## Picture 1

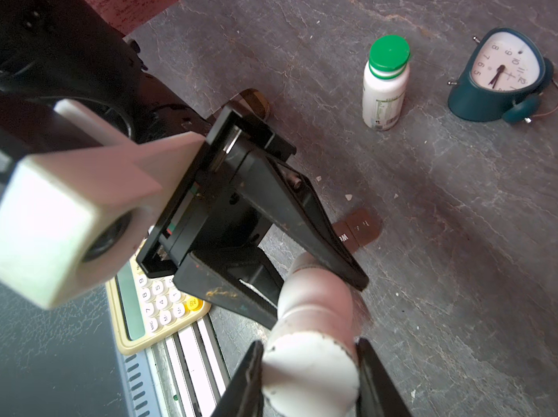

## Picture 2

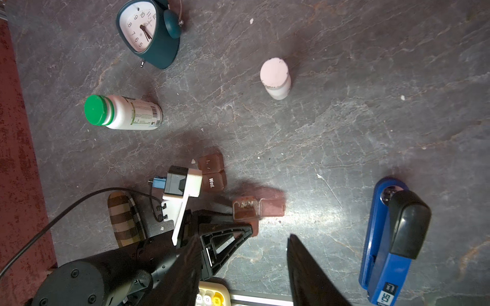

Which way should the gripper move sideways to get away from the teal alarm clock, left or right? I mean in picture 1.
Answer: left
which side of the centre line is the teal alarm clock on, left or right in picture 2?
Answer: left
